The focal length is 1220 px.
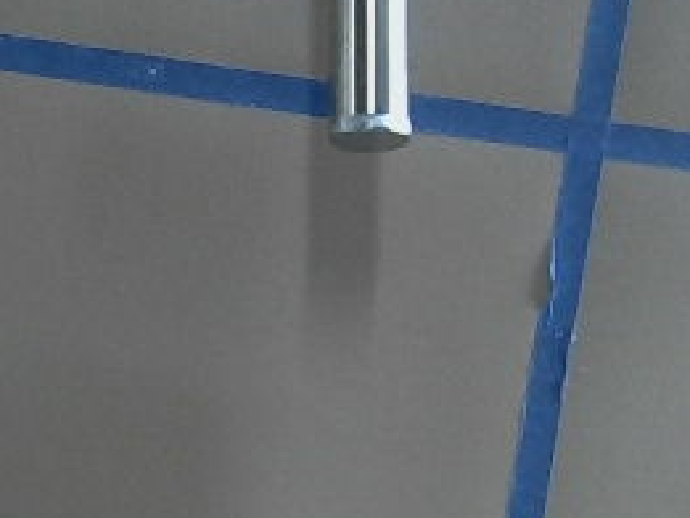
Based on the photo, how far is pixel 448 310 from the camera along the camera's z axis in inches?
13.20

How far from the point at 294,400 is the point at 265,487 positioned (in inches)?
1.00

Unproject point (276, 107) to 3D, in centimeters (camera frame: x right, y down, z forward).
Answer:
(-1.9, -4.1, 33.8)

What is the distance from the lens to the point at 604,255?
1.107ft

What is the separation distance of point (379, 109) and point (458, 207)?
66mm

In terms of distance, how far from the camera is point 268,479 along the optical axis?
331 mm

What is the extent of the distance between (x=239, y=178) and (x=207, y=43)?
0.04 meters

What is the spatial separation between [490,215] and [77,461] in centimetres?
13.1

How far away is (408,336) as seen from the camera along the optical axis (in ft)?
1.10

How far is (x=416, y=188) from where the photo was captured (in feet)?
1.11

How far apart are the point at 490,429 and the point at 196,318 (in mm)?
86

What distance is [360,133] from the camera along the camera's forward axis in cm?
28.0

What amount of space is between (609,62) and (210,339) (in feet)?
0.43

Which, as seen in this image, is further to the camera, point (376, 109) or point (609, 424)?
point (609, 424)

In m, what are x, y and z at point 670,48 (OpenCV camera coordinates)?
(0.087, -0.056, 0.342)

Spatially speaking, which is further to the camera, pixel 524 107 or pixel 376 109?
pixel 524 107

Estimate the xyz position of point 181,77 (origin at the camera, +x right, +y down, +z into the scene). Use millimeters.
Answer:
(-45, -49, 337)

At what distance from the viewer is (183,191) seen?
1.101 ft

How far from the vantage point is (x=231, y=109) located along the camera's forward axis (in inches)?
13.28

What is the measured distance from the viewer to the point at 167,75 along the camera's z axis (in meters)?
0.34
